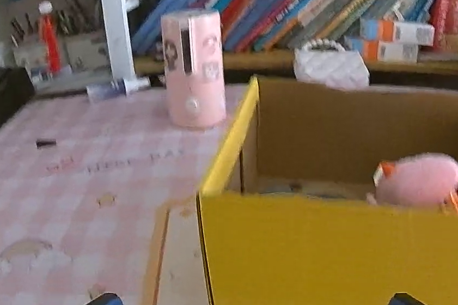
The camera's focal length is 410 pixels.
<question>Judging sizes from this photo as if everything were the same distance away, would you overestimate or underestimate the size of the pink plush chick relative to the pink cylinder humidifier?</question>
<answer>overestimate</answer>
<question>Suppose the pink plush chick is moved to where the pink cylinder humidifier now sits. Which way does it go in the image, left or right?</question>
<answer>left</answer>
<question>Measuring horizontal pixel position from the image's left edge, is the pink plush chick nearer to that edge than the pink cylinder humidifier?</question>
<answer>no</answer>
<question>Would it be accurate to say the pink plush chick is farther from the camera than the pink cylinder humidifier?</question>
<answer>no</answer>
